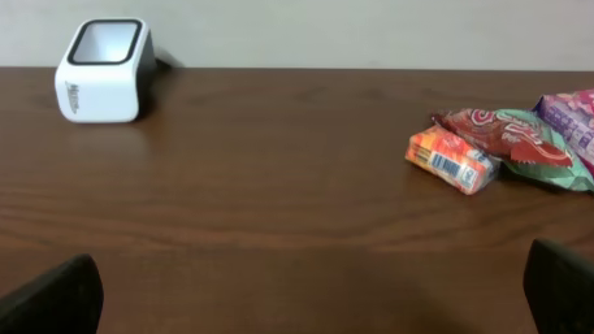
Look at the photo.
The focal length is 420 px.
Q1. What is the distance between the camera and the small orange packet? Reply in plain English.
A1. The small orange packet lies at roughly 387mm from the camera.

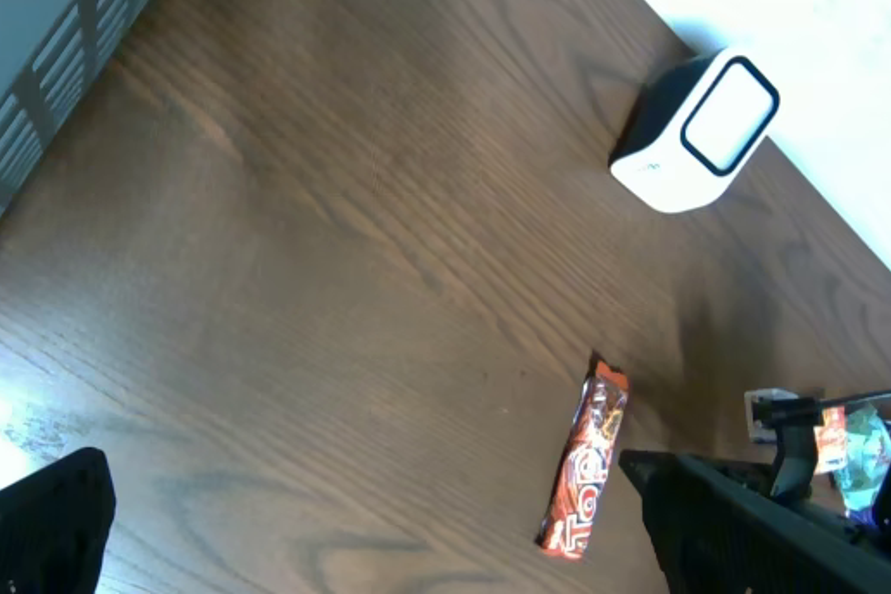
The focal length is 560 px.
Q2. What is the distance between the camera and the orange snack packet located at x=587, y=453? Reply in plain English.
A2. The orange snack packet located at x=587, y=453 lies at roughly 511mm from the camera.

